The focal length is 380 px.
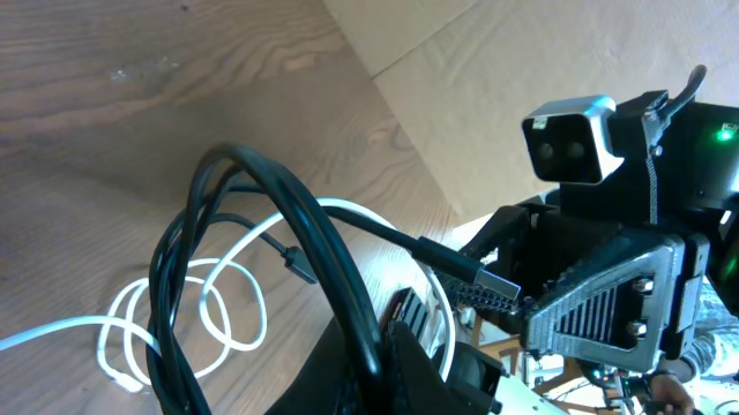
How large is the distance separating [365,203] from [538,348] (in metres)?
0.482

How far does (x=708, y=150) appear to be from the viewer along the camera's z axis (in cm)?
20.6

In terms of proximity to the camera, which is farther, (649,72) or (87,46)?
(649,72)

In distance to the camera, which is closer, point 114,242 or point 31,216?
point 31,216

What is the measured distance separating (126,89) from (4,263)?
19.5cm

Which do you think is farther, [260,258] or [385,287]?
[385,287]

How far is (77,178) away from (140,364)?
16.2 cm

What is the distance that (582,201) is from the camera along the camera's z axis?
0.692 feet

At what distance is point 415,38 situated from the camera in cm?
75.9

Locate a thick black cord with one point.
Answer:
[312, 225]

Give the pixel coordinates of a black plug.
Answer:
[485, 280]

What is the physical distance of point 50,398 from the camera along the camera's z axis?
0.247 meters

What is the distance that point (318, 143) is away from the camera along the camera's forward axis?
0.585 metres

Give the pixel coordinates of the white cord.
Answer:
(366, 212)

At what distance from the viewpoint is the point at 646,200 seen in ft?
0.614

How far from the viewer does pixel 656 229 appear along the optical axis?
7.17 inches

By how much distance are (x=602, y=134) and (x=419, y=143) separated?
68.9cm

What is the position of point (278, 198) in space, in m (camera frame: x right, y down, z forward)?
(-0.020, -0.002, 0.081)

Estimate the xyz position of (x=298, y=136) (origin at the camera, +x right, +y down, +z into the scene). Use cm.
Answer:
(-10.9, -10.5, 55.3)

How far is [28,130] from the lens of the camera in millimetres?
293
